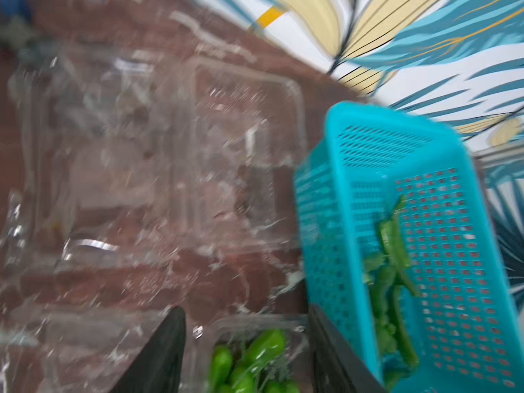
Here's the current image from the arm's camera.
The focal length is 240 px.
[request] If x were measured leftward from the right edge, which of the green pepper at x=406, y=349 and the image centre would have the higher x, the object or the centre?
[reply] The centre.
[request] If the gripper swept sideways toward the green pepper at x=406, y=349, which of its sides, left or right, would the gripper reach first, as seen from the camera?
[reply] Left.
